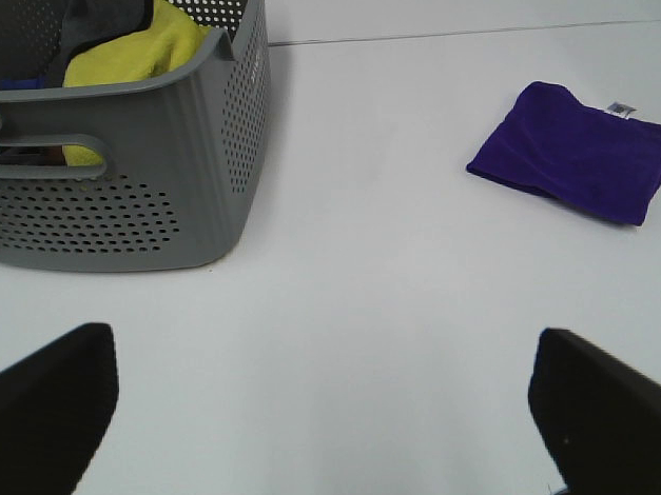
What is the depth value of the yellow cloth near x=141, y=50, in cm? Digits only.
42.5
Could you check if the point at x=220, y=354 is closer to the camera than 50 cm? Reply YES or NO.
YES
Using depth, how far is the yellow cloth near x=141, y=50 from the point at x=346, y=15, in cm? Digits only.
34.9
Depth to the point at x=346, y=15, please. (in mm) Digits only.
688
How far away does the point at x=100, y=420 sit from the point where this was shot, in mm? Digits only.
115
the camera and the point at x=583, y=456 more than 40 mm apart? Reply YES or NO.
YES
